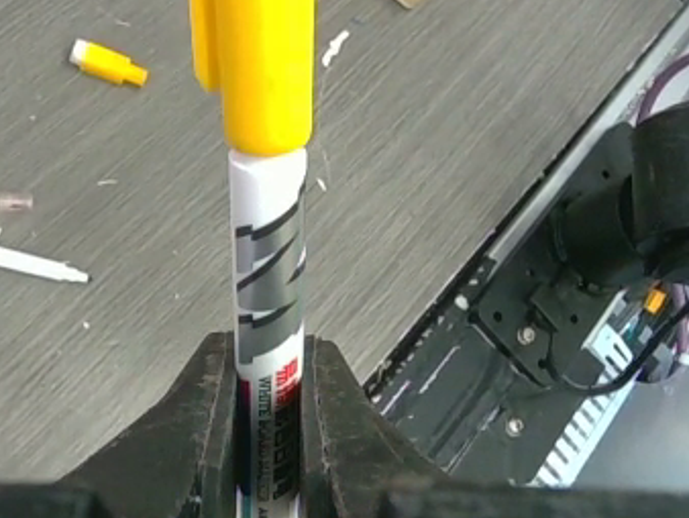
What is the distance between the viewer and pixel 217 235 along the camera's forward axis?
43.3 centimetres

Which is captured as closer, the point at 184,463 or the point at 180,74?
the point at 184,463

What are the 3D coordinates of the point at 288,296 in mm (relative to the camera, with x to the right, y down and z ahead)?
(-8, 5, 108)

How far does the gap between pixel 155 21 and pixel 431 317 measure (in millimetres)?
237

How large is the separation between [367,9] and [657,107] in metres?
0.236

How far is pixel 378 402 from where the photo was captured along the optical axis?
0.450m

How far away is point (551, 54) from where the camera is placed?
57.5 cm

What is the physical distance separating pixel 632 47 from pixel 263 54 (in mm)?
586

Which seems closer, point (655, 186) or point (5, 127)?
point (5, 127)

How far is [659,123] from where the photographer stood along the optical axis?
42.7 centimetres

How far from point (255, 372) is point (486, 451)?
379 mm

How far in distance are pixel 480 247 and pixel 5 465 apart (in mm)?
304

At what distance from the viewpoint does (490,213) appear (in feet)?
1.694

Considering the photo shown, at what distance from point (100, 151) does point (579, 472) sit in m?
0.338

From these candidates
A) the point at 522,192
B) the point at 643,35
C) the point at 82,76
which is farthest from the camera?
the point at 643,35

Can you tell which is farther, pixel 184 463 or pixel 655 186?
pixel 655 186

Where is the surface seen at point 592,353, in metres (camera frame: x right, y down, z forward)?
(0.156, 0.060, 0.520)

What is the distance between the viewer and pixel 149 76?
0.438m

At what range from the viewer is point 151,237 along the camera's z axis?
16.39 inches

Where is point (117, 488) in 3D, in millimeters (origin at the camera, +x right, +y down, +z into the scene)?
(-22, 23, 77)

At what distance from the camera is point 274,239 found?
0.102 meters

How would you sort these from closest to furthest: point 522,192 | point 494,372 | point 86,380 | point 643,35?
point 86,380
point 494,372
point 522,192
point 643,35

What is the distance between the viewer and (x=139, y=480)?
0.079m
